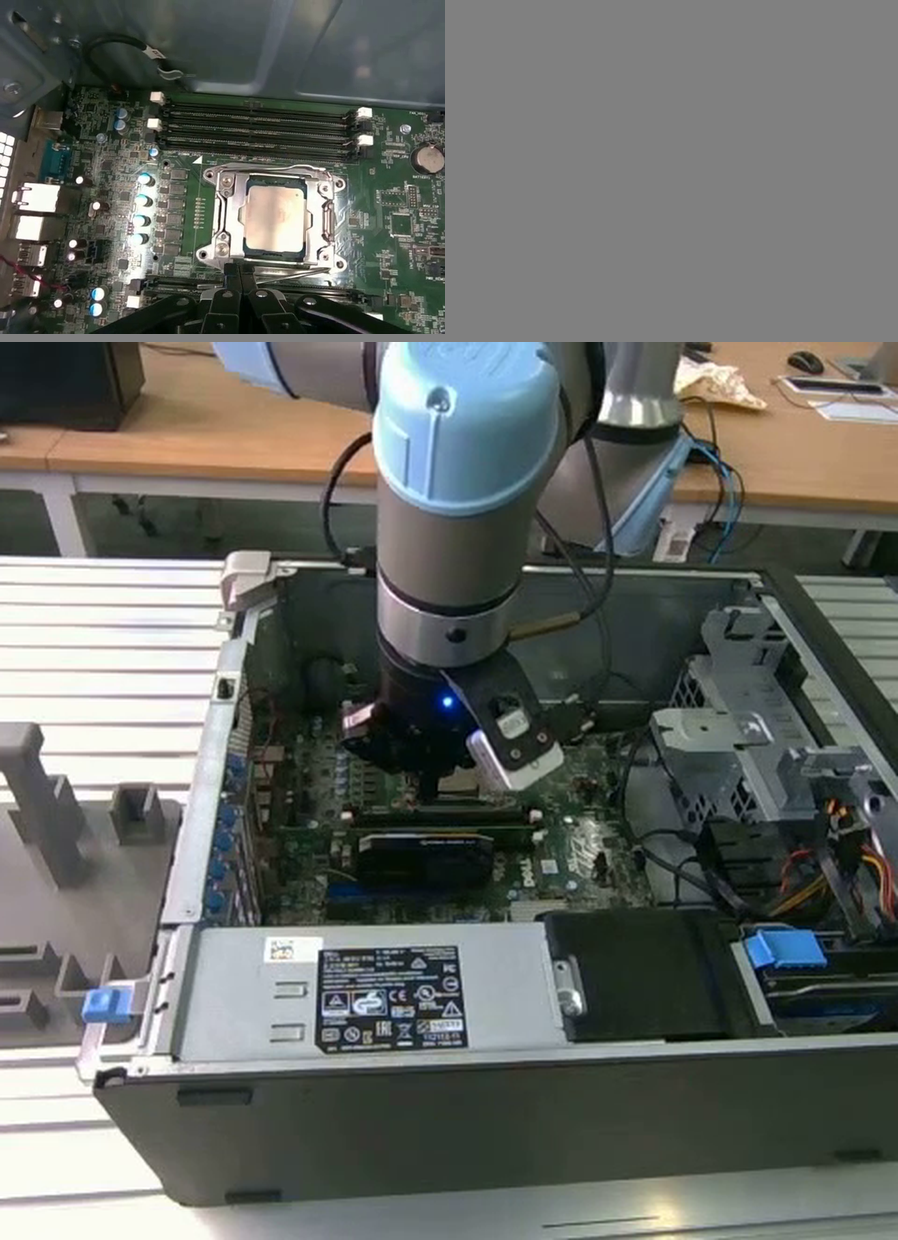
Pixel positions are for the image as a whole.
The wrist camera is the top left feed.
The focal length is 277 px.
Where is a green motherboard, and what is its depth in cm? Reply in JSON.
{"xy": [389, 209], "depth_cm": 19.7}
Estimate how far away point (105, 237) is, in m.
0.189
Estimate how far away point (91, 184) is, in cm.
19.4
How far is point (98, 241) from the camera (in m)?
0.183
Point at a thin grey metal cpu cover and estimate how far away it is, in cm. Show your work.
Pixel: (229, 209)
Edges: (271, 263), (274, 167)
Apparent size = sqrt((274 - 271)^2 + (263 - 167)^2) = 96 px
True size ≈ 6.6 cm
Distance from the camera = focal length * true size / apparent size = 277 * 6.6 / 96 = 19.0 cm
